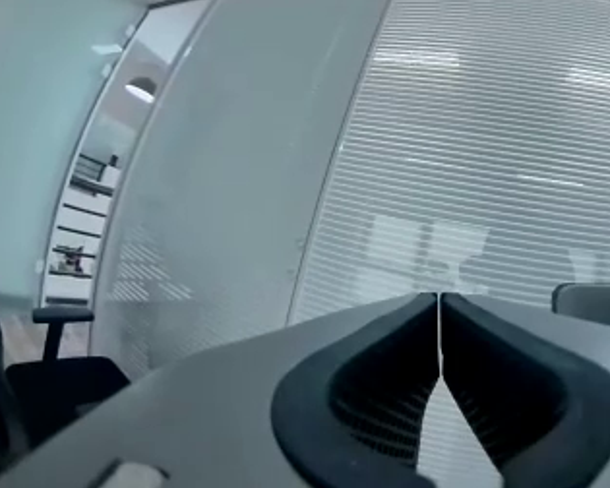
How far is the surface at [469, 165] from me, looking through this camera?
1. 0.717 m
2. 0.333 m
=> 1.
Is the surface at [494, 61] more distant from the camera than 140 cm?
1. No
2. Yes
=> 1.
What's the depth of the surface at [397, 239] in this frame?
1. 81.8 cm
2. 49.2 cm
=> 1.
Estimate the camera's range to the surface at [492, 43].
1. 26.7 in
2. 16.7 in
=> 1.
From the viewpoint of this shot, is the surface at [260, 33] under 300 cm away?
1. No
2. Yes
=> 2.
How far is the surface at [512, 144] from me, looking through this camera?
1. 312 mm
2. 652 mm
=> 2.
